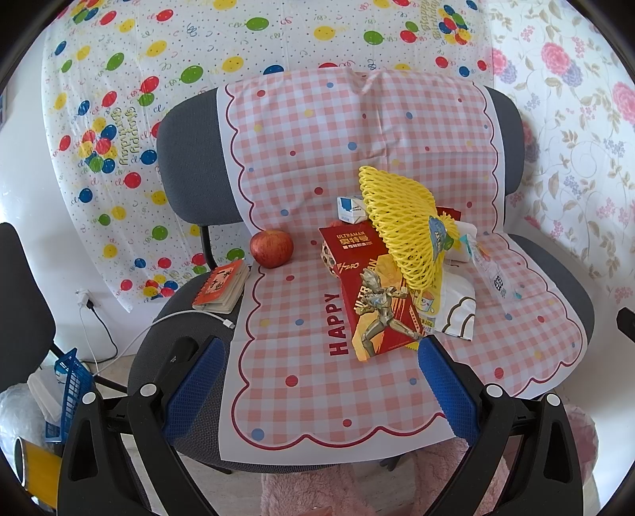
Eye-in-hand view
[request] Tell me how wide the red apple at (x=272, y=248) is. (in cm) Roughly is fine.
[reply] 8 cm or so.
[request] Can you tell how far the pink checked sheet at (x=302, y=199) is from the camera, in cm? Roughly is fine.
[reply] About 43 cm from the camera.
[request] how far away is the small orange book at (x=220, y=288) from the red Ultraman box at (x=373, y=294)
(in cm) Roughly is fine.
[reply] Best guess: 24 cm.
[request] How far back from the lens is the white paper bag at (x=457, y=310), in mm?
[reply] That's 299 mm.
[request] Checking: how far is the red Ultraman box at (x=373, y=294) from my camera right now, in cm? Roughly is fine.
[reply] About 29 cm from the camera.
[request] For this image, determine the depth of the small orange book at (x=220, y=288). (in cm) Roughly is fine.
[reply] It's roughly 38 cm from the lens.
